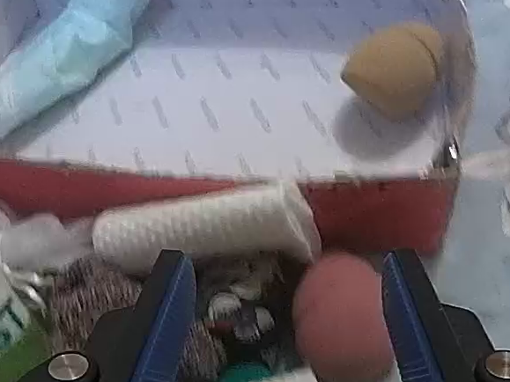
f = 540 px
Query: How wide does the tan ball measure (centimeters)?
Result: ~3.8 centimetres.
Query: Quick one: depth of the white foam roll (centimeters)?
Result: ~16.7 centimetres.
